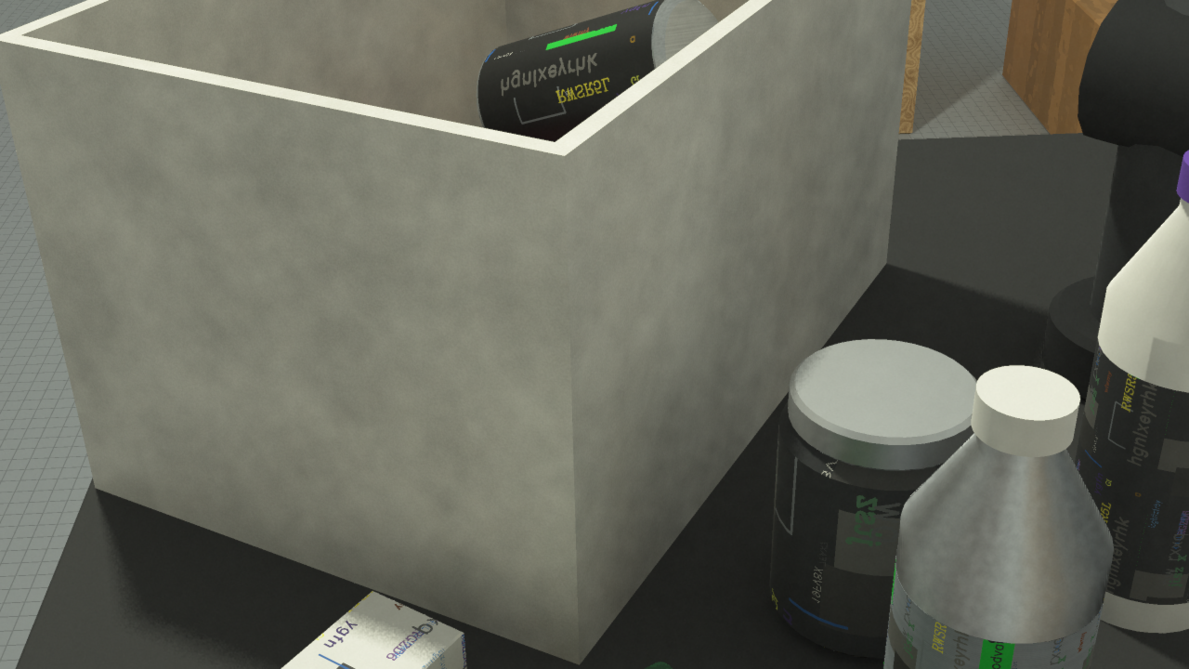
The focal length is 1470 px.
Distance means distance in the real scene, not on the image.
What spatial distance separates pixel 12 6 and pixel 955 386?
4.216 m

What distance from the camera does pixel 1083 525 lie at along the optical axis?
0.443m

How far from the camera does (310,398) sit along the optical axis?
59.0cm

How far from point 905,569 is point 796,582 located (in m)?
0.121

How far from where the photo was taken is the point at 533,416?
535 mm

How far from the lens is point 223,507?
0.653m

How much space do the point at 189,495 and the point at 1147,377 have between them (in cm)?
40.7

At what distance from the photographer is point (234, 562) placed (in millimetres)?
645

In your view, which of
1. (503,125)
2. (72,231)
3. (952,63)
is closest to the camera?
(72,231)

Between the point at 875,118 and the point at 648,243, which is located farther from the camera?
the point at 875,118

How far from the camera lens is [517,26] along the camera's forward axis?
91.0cm

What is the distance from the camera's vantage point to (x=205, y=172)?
558 mm

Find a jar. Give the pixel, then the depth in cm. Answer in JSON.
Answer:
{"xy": [856, 480], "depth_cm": 54.1}

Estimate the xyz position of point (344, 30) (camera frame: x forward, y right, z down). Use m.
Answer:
(0.770, -0.131, -0.159)

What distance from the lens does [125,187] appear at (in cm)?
58.4

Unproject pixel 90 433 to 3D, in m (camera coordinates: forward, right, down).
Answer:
(0.675, -0.231, 0.045)

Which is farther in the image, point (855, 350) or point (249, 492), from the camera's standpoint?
point (249, 492)

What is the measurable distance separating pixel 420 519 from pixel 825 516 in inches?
6.36
